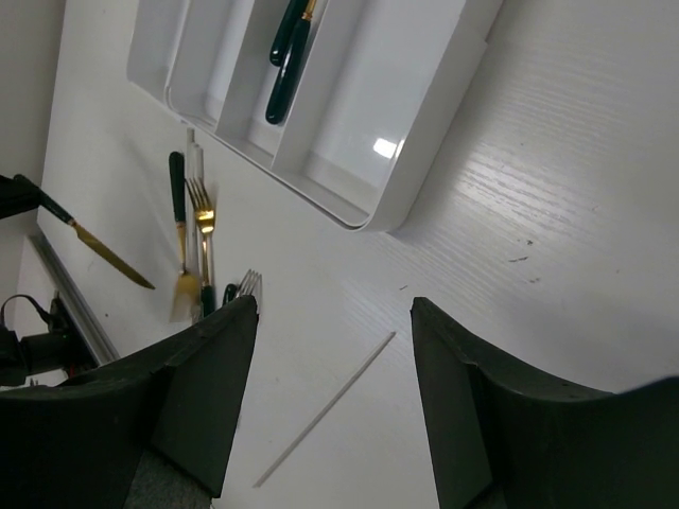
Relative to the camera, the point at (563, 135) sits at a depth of 224 millimeters.
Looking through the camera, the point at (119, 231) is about 568 millimeters away.
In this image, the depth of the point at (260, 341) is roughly 389 millimeters.
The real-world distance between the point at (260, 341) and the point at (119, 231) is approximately 314 millimeters.
